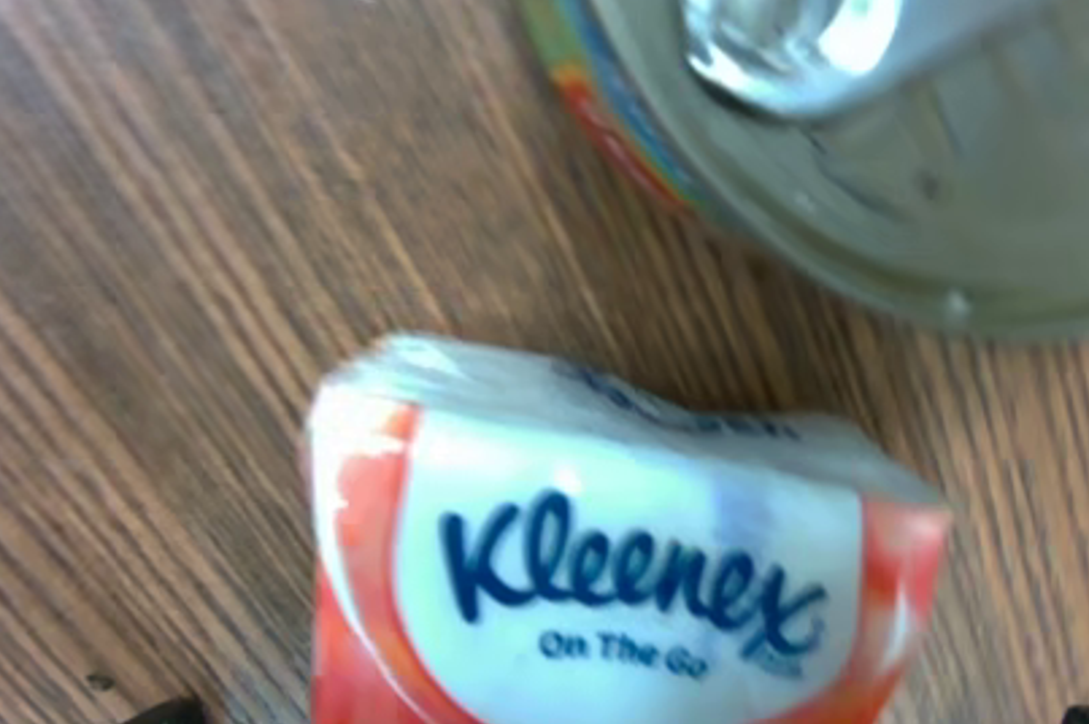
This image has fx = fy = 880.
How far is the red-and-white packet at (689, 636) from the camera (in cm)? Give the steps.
Actual span ≈ 4.9 cm
Edge pixels: (318, 623), (915, 644)
Span in the image = √((915 − 318)² + (644 − 623)²) = 597 px
Depth = focal length × actual span ÷ span in the image = 880 × 4.9 ÷ 597 = 7.2 cm
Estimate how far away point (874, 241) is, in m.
0.062
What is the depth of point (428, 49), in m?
0.080
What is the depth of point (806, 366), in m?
0.099
